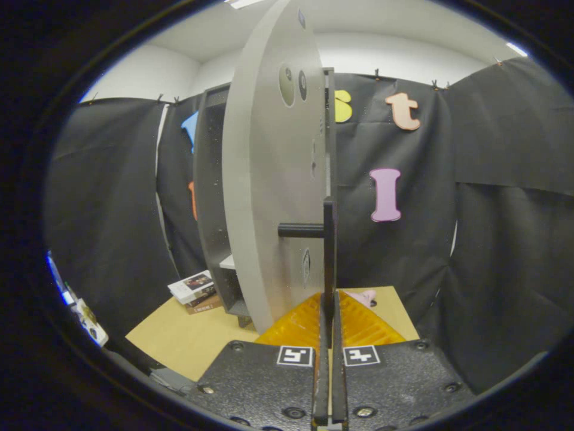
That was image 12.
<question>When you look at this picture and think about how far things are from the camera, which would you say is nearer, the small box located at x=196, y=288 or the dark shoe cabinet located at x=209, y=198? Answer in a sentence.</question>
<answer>The dark shoe cabinet is closer to the camera.</answer>
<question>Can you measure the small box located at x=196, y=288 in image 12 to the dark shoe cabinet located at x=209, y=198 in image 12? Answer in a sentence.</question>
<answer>I get 19.6 inches.</answer>
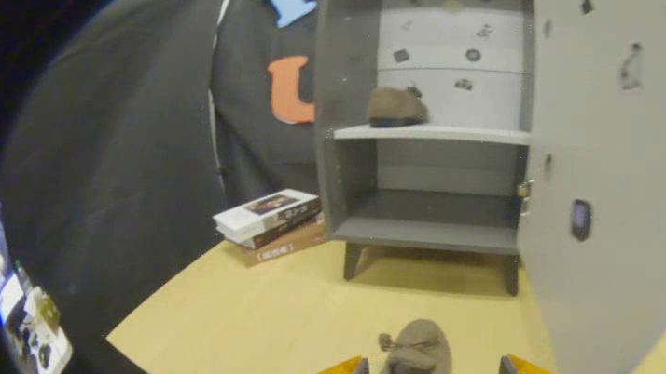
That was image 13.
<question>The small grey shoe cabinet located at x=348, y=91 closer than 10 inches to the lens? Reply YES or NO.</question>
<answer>NO</answer>
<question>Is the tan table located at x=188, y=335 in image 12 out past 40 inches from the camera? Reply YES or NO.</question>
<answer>NO</answer>
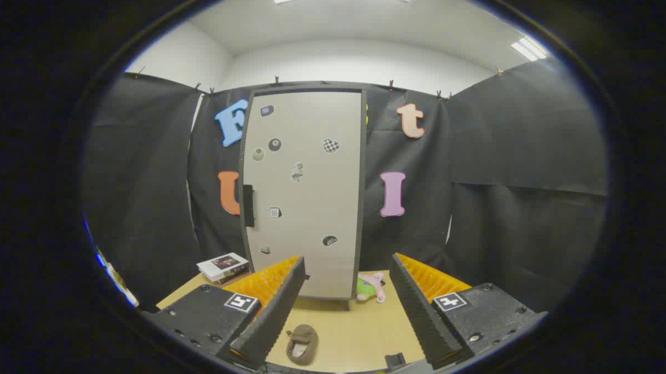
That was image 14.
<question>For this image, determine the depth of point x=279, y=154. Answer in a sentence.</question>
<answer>It's 22.0 inches away.</answer>
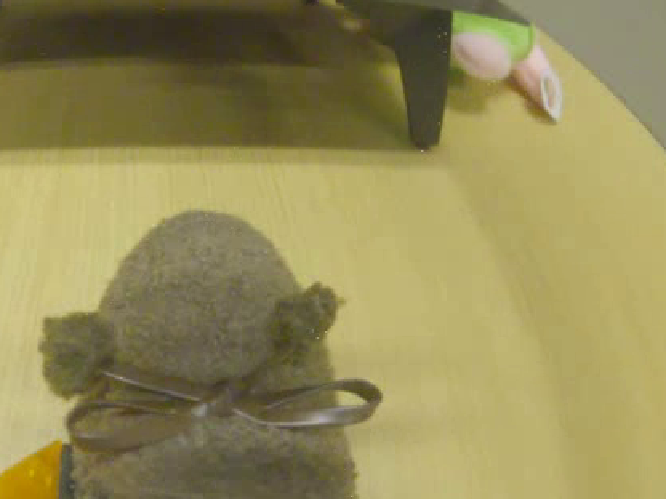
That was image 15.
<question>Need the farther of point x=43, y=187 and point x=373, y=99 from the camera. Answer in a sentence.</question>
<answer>That's point x=373, y=99.</answer>
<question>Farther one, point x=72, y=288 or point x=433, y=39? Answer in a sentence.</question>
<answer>The more distant is point x=433, y=39.</answer>
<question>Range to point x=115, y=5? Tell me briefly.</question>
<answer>Maybe 16.3 inches.</answer>
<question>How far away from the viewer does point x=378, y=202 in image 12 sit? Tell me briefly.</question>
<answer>36.0 inches from the camera.</answer>
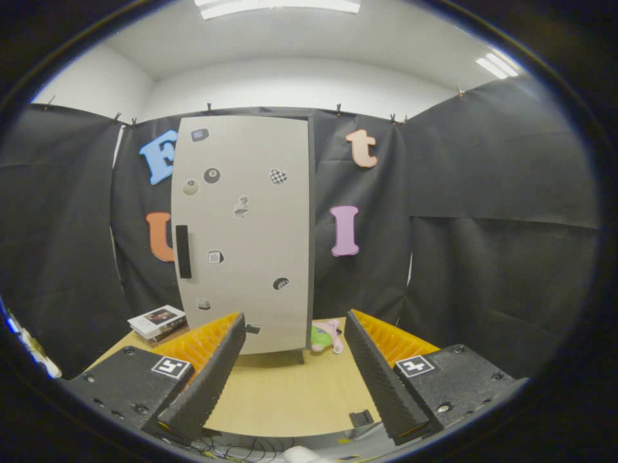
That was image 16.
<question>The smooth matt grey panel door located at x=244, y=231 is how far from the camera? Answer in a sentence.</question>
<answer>I'd estimate 17.5 inches.</answer>
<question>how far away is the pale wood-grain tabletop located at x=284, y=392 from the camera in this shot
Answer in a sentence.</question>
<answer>The depth is 17.8 inches.</answer>
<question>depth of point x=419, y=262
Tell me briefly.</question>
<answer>44.9 inches or so.</answer>
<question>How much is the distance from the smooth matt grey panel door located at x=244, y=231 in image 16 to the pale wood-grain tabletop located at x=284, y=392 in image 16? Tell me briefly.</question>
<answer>Close to 22.1 inches.</answer>
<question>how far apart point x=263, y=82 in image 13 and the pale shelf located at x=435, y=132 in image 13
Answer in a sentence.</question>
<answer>They're about 31.7 inches apart.</answer>
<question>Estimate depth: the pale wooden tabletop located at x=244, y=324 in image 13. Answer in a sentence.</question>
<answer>That's 19.3 inches.</answer>
